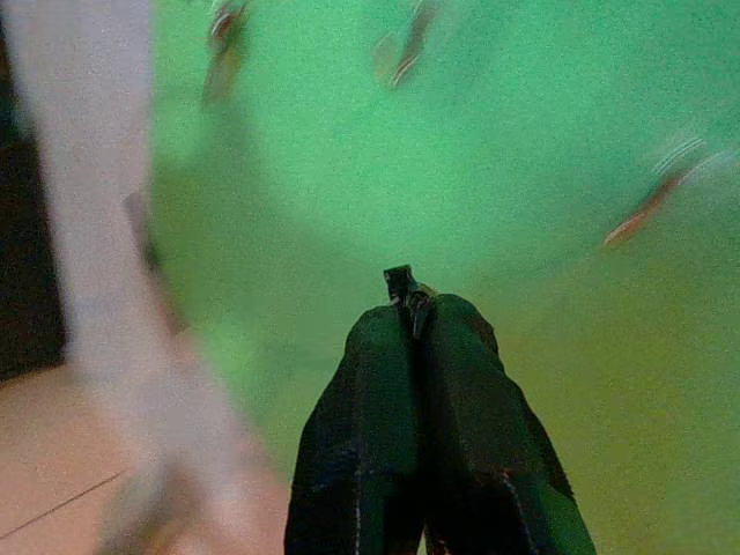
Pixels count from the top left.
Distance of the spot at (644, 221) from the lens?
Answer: 12 cm
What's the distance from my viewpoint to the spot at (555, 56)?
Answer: 12 cm
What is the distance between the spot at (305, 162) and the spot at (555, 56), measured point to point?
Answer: 11 cm
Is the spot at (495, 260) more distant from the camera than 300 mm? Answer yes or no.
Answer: No
